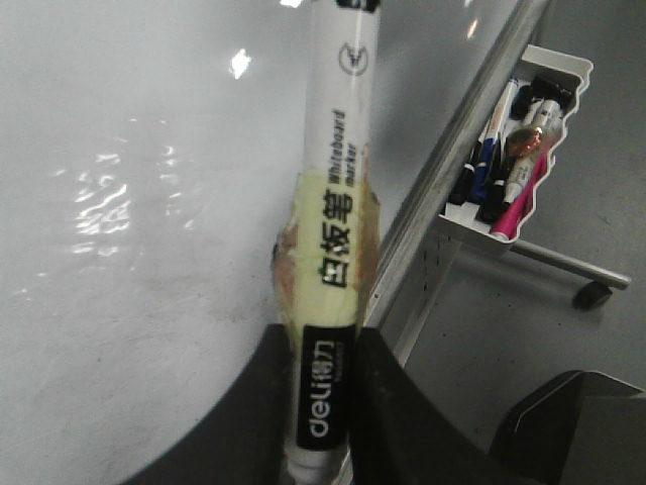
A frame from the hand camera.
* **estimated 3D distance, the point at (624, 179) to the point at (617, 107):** 24.0 centimeters
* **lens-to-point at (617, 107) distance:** 146.6 centimeters
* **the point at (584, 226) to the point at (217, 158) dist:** 132.3 centimeters
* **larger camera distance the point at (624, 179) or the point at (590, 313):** the point at (624, 179)
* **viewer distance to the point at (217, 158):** 19.5 centimeters
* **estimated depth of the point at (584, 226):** 130.5 centimeters
